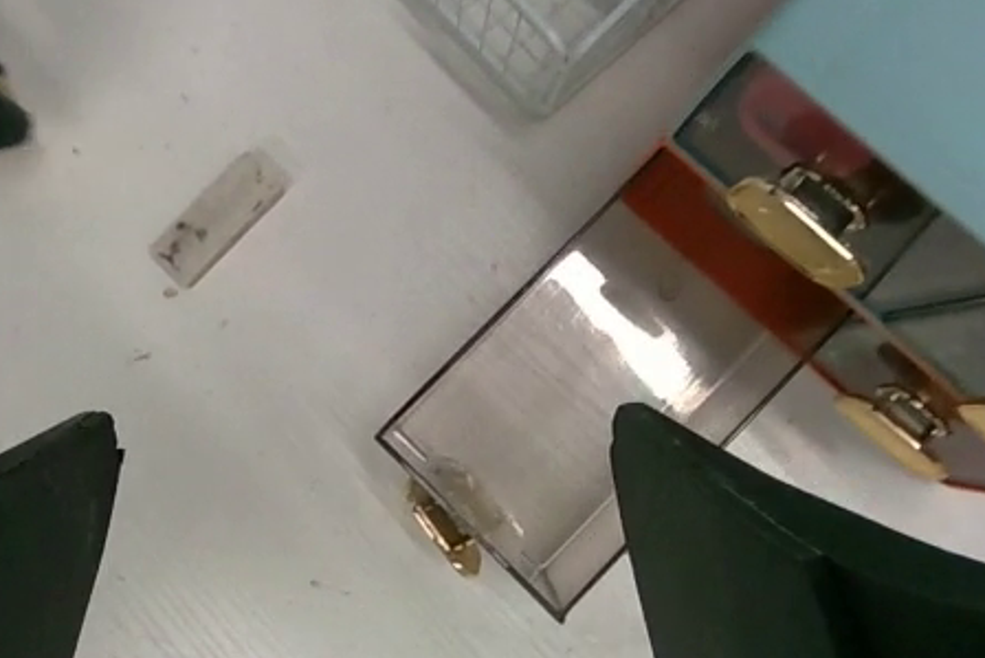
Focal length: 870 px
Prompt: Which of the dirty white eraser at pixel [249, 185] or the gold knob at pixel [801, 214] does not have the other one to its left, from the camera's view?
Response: the dirty white eraser

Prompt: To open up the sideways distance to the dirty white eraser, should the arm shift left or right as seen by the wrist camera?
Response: right

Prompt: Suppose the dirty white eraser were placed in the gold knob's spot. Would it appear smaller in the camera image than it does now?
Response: no

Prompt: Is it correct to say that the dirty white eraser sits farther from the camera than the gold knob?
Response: yes

